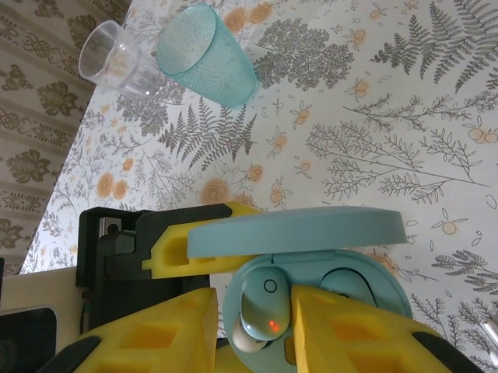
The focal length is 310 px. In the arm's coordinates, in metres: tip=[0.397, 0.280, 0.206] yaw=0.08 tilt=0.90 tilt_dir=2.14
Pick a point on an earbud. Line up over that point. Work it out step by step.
Earbud: at (261, 317)
Going straight down, the gripper lands at: (255, 301)
Gap right in the picture ≈ 0.002 m
Gap up in the picture ≈ -0.004 m
Picture right, in the arm's axes = (cos(yaw), sin(yaw)) = (cos(0.08), sin(0.08)) = (0.997, 0.080)
Picture up, in the arm's axes = (-sin(yaw), cos(yaw)) = (-0.080, 0.997)
Move = gap right × picture right + gap up × picture up = 0.002 × (0.997, 0.080) + (-0.004) × (-0.080, 0.997) = (0.002, -0.004) m
New position = tip + move = (0.397, 0.280) + (0.002, -0.004) = (0.399, 0.276) m
Length of the move = √(0.002² + (-0.004)²) = 0.004 m
Lined up before moving (within 0.02 m)? 0.004 < 0.02, so yes
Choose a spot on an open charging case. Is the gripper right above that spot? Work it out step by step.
Open charging case: at (311, 231)
Going straight down, the gripper lands at: (255, 301)
Gap right in the picture ≈ 0.028 m
Gap up in the picture ≈ 0.016 m
Picture right, in the arm's axes = (cos(yaw), sin(yaw)) = (cos(0.08), sin(0.08)) = (0.997, 0.080)
Picture up, in the arm's axes = (-sin(yaw), cos(yaw)) = (-0.080, 0.997)
Move = gap right × picture right + gap up × picture up = 0.028 × (0.997, 0.080) + 0.016 × (-0.080, 0.997) = (0.027, 0.018) m
New position = tip + move = (0.397, 0.280) + (0.027, 0.018) = (0.424, 0.298) m
Length of the move = √(0.027² + 0.018²) = 0.032 m
Lined up (within 0.02 m)? 0.032 ≥ 0.02, so no
